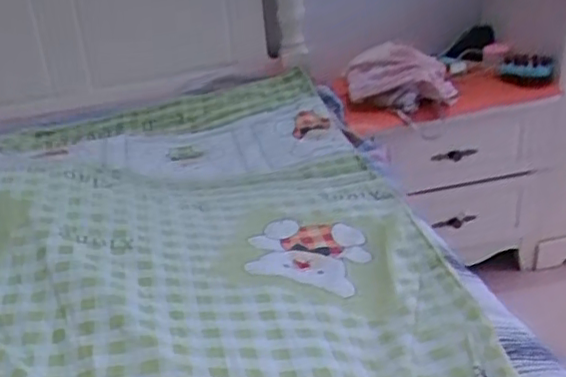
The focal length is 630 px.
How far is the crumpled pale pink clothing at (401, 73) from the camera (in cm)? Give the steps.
Endpoints: (344, 72), (458, 93)
True span: about 28.6 cm
Span in pixels = sqrt((458 - 344)^2 + (93 - 72)^2) = 116 px
Depth = focal length * true span / span in pixels = 630 * 28.6 / 116 = 155.3 cm
